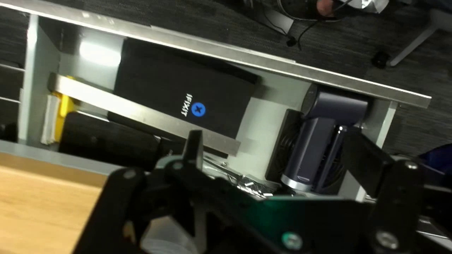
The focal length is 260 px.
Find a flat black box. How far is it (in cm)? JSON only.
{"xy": [159, 70], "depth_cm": 40.4}
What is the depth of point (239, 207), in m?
0.082
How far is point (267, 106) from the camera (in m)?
0.442
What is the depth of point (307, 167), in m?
0.397
